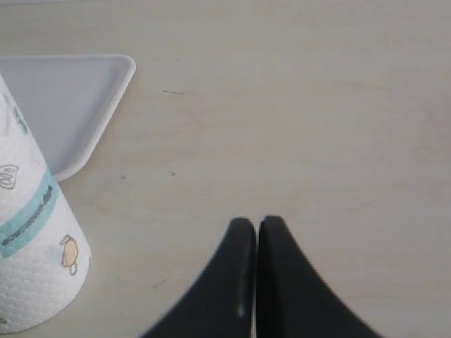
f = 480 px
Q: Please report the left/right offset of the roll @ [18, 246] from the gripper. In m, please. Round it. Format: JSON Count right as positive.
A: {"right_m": -0.12}
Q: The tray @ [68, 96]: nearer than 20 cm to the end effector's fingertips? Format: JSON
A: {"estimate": false}
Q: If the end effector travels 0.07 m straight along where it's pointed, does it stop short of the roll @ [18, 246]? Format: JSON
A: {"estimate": true}
